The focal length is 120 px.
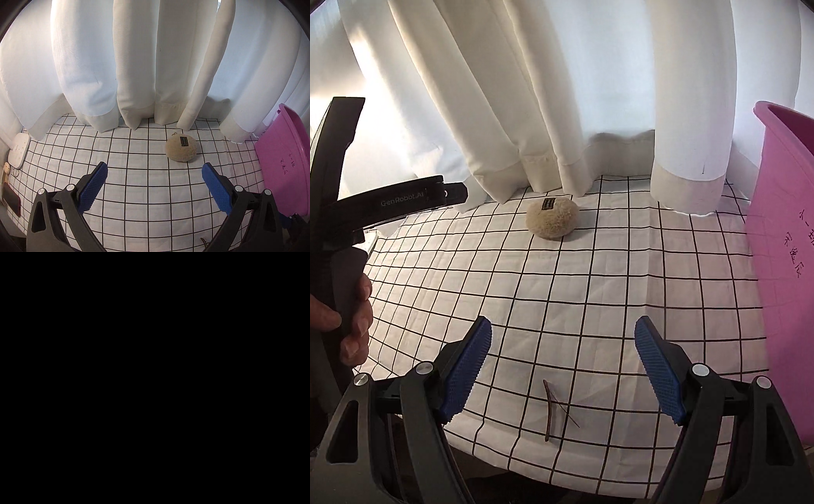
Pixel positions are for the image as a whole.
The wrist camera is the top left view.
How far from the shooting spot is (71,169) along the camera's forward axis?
0.231m

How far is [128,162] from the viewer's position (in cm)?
26.5

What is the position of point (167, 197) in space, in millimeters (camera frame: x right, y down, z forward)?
(26, 145, 223)

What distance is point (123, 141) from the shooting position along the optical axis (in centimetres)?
29.6

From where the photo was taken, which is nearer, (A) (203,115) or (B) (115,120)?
(B) (115,120)

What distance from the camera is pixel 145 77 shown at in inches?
8.37

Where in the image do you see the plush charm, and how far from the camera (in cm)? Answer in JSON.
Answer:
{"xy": [181, 148], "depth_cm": 25.4}

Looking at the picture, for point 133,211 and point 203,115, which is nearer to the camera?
point 133,211

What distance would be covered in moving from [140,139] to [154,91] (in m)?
0.125

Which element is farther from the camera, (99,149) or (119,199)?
(99,149)

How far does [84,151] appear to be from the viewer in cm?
26.6

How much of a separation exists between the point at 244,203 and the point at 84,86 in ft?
0.905

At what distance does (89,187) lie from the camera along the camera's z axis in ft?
0.234

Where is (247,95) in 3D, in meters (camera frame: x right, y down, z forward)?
(0.232, -0.084, 0.222)

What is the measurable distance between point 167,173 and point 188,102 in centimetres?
16.9

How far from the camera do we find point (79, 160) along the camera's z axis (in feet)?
0.819

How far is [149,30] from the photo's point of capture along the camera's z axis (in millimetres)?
136

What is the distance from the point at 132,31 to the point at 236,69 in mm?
257

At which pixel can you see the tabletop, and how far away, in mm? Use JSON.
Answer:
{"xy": [147, 184], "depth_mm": 239}
